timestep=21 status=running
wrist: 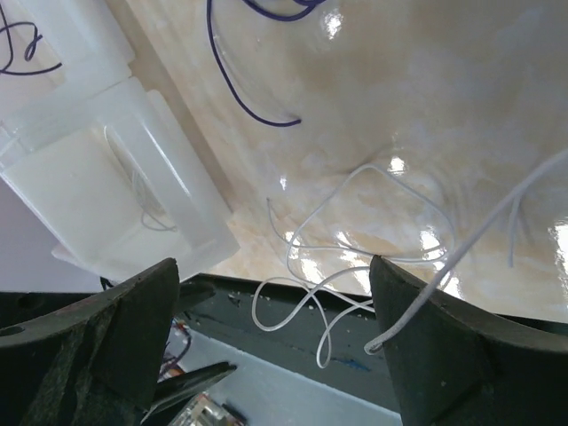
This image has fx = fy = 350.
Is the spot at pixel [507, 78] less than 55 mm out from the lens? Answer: no
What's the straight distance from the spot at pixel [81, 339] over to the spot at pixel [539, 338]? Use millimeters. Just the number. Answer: 94
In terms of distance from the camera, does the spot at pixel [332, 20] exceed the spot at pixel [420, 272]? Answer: no
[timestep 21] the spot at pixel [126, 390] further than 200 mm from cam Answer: no
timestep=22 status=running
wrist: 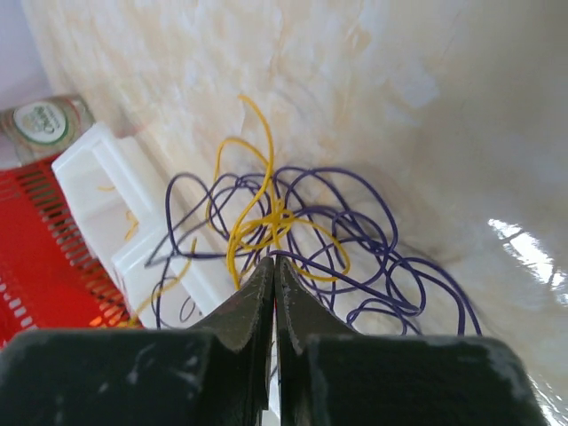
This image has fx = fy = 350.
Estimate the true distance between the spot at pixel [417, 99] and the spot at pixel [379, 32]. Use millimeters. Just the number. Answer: 25
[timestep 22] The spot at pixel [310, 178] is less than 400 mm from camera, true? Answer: yes
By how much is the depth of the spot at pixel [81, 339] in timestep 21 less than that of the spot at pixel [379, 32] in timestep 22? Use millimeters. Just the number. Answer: 39
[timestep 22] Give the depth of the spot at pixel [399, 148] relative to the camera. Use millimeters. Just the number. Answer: 128
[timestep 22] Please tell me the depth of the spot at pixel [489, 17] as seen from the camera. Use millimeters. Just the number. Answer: 89
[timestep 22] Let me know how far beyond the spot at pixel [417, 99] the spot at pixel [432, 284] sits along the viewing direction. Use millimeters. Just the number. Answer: 35
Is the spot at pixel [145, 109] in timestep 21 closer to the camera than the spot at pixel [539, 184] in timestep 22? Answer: no
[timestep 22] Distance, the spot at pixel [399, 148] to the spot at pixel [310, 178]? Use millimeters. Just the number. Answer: 57
